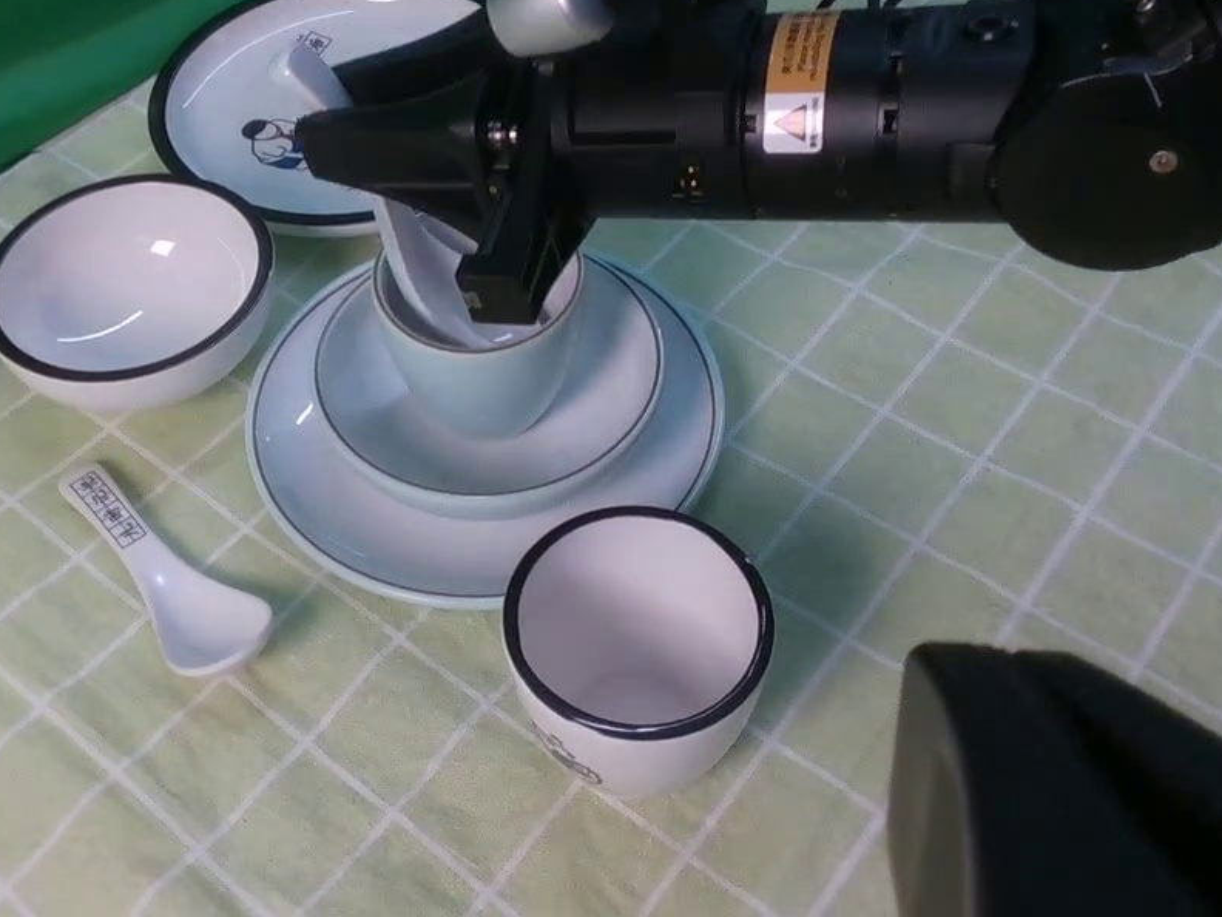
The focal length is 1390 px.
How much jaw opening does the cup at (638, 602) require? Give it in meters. 0.077 meters
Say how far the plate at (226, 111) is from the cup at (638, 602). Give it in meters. 0.352 meters
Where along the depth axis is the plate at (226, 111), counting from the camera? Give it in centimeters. 67.4 centimeters
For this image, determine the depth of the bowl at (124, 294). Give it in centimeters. 57.3 centimeters
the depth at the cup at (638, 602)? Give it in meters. 0.441 meters
